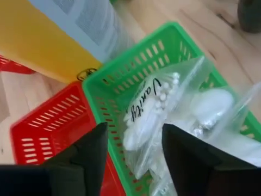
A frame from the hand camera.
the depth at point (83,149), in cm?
I'd say 6.8 cm.
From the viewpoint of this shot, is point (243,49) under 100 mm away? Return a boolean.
false
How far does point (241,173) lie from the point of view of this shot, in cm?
About 4.8 cm from the camera.
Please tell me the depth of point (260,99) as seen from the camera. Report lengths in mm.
Estimated at 181 mm.
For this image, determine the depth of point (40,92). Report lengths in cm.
Roughly 28.1 cm from the viewpoint.
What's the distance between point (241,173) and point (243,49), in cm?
They're about 19.0 cm apart.
